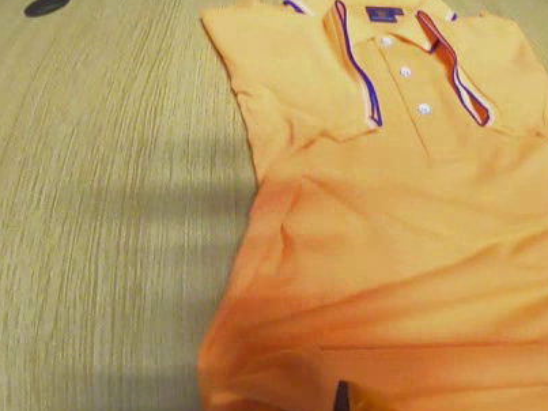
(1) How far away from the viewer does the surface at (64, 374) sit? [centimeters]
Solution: about 20.4 centimeters
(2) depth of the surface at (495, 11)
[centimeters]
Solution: about 44.9 centimeters
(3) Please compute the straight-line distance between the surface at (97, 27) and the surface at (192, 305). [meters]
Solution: about 0.349 meters
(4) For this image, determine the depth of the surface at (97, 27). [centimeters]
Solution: about 39.7 centimeters
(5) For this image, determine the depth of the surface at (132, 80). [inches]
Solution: about 13.5 inches
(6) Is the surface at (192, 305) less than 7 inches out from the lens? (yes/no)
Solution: no
